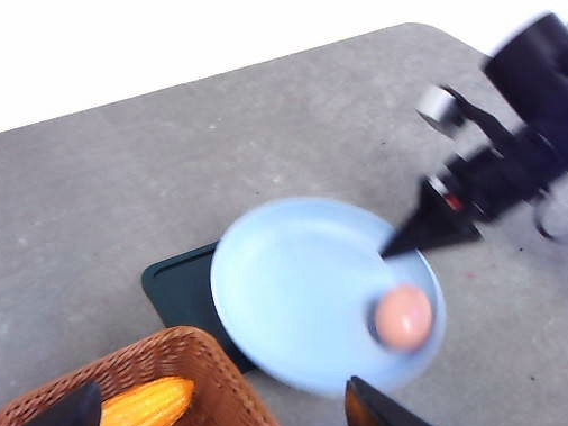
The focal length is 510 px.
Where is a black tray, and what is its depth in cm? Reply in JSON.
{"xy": [175, 283], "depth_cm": 57.6}
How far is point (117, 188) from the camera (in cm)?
68.9
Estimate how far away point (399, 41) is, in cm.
103.3
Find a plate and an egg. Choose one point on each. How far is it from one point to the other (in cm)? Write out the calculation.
Plate: pixel (300, 274), depth: about 51.8 cm
Egg: pixel (402, 315), depth: about 46.3 cm
Gap in the image plane: about 9.2 cm
Depth gap = 51.8 - 46.3 = 5.5 cm
Straight-line distance = sqrt(gap in the image plane^2 + depth gap^2) = sqrt(9.2^2 + 5.5^2) = 10.7 cm
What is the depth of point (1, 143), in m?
0.743
